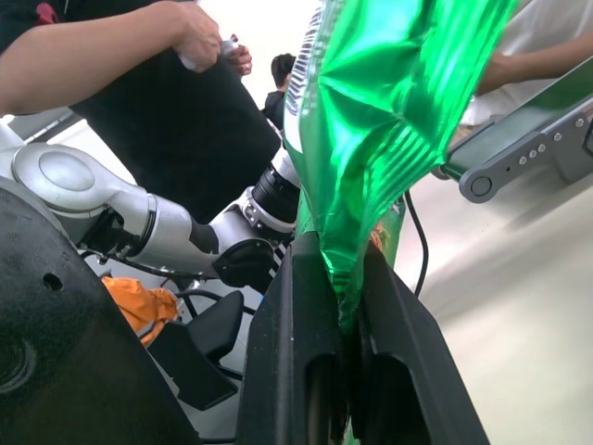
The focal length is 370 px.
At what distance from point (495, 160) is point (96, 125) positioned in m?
0.840

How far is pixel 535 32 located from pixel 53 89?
96.3 centimetres

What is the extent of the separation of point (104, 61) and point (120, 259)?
1.320ft

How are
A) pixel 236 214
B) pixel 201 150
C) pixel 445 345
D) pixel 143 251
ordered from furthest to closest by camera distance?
pixel 201 150
pixel 236 214
pixel 143 251
pixel 445 345

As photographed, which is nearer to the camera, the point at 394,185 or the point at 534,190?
the point at 394,185

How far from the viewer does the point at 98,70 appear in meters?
0.569

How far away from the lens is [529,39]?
814mm

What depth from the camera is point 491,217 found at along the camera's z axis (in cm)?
42.9

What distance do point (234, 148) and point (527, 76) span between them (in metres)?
0.683

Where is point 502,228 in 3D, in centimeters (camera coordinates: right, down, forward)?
(23.2, 0.8, 40.3)

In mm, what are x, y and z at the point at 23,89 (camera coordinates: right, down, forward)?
(-391, -191, 522)

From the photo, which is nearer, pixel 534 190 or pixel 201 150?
pixel 534 190

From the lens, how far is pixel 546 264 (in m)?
0.328

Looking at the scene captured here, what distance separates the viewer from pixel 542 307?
29.6 cm

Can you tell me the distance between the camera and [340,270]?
0.221ft

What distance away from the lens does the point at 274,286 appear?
0.228 ft

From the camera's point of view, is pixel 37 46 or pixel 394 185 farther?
pixel 37 46

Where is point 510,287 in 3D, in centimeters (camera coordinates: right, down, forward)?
(19.9, 6.1, 33.3)

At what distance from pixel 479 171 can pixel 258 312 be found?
1.247ft

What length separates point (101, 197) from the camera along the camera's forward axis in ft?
0.950

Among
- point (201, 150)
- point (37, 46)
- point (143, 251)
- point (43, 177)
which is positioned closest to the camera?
point (43, 177)

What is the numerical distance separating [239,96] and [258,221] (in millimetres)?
602

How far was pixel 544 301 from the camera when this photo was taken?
0.300 metres
